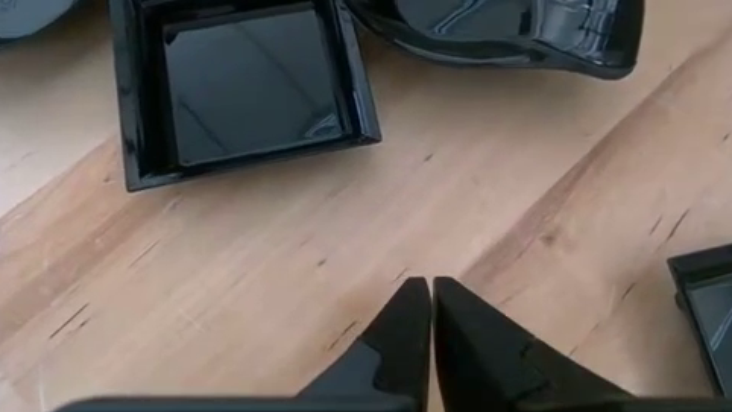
Input: Depth reading at point (x=445, y=304)? Round it.
Output: About 9 cm.
Input: Depth reading at point (x=559, y=113)? Round it.
Output: About 14 cm.
Input: Depth reading at point (x=368, y=119)? Round it.
Output: About 13 cm.
Input: Depth reading at point (x=691, y=207)? Round it.
Output: About 13 cm.
Input: Depth reading at point (x=312, y=320)? Round it.
Output: About 13 cm.
Input: Depth reading at point (x=541, y=167)? Round it.
Output: About 14 cm.
Input: How much distance separates the camera from point (x=561, y=60)? Round it.
Output: About 13 cm from the camera.
Input: Calculate the distance from point (x=541, y=167) to point (x=691, y=207). Round it.
Output: Approximately 4 cm.
